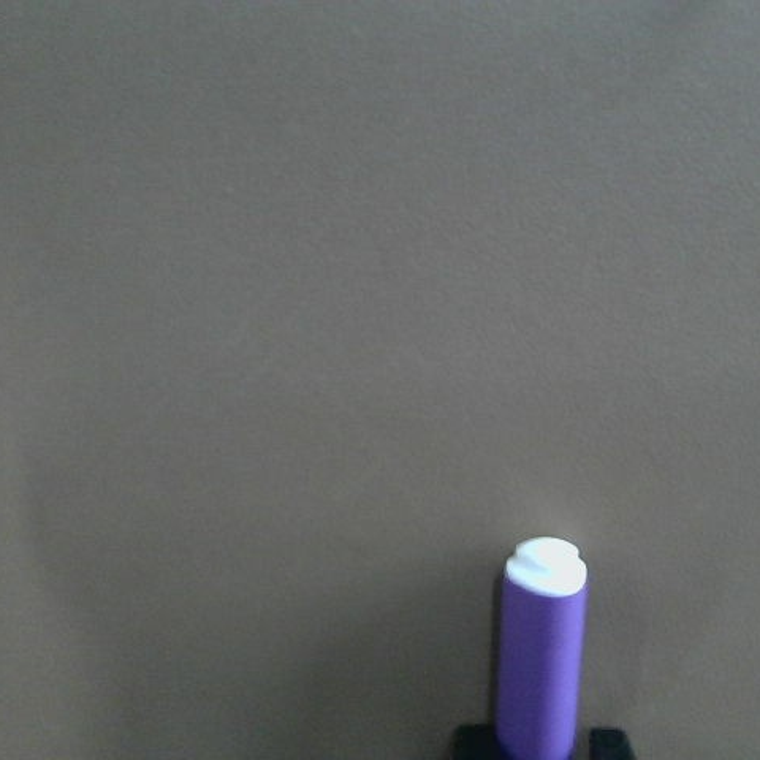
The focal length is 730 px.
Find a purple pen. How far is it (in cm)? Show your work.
Position in the image: (540, 662)
Opposite edges: (497, 645), (582, 652)
Size in the image = sqrt((582 - 497)^2 + (652 - 645)^2) = 85 px
True size ≈ 1.6 cm
Distance = focal length * true size / size in the image = 730 * 1.6 / 85 = 13.7 cm
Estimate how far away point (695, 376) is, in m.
0.14
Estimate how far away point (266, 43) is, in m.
0.13
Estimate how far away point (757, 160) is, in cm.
13.5
